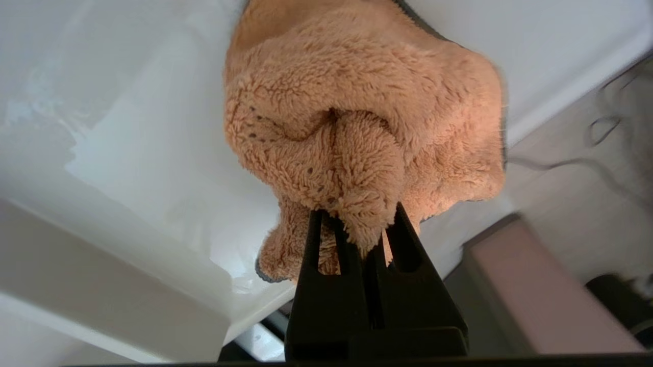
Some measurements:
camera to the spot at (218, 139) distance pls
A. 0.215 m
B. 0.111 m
A

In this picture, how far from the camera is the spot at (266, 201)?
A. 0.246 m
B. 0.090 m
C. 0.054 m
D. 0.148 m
A

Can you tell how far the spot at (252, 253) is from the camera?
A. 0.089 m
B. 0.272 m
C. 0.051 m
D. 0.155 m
B

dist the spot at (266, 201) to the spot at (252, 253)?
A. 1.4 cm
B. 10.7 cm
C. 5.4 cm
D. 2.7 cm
C

